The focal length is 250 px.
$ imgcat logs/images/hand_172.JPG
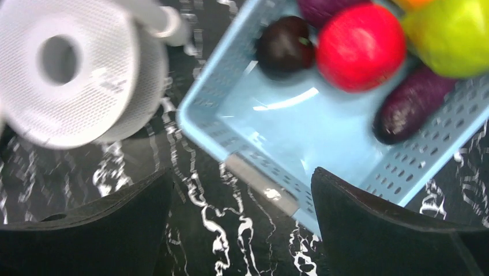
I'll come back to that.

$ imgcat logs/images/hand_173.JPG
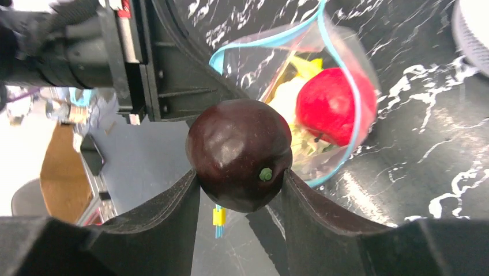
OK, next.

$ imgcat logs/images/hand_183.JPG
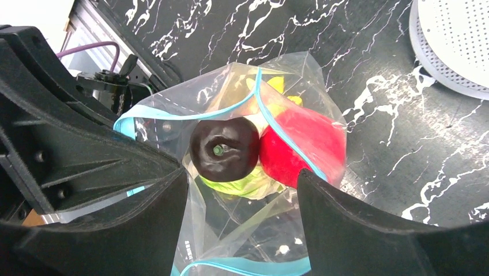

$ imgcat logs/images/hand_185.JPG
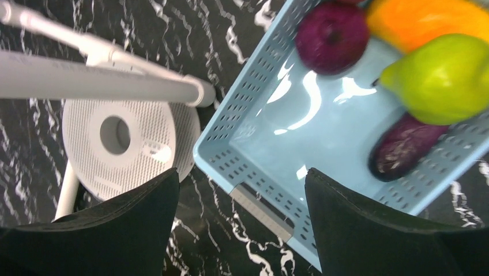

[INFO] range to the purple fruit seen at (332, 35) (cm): 24.4
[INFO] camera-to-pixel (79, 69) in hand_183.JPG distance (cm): 60.6
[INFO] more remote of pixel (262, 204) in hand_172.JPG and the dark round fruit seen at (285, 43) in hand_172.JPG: pixel (262, 204) in hand_172.JPG
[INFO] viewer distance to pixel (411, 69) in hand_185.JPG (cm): 20.9
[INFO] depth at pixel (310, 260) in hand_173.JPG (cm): 7.6
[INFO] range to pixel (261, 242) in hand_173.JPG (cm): 44.7
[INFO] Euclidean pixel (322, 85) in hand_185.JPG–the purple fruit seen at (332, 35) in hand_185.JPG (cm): 7.3
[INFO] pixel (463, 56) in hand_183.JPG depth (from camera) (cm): 23.1
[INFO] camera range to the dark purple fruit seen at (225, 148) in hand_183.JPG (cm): 18.7
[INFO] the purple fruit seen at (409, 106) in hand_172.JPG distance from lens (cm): 23.8
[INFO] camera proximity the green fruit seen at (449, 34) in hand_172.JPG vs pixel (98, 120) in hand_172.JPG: green fruit seen at (449, 34) in hand_172.JPG
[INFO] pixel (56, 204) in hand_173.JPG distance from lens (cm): 114.9
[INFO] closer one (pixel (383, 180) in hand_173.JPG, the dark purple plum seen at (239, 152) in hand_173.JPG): dark purple plum seen at (239, 152) in hand_173.JPG
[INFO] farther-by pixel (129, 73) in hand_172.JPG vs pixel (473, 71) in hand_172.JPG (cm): 7.0
